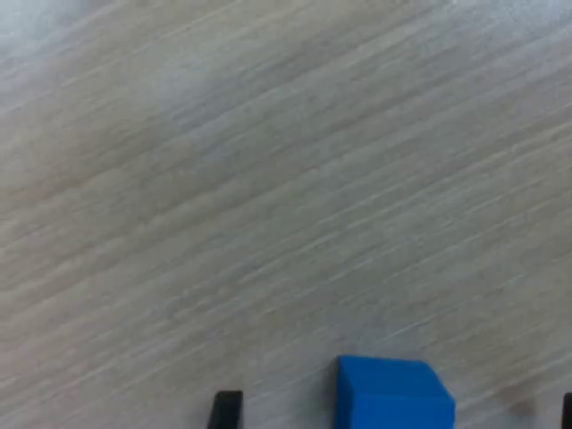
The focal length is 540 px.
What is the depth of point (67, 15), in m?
0.142
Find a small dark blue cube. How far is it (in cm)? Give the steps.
Location: (384, 393)
Opposite edges: (337, 392), (447, 392)
Apparent size = 447 − 337 = 110 px
Real size ≈ 2.9 cm
Depth = focal length × real size / apparent size = 540 × 2.9 / 110 = 14.2 cm
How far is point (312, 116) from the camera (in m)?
0.147
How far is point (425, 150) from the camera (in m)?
0.150
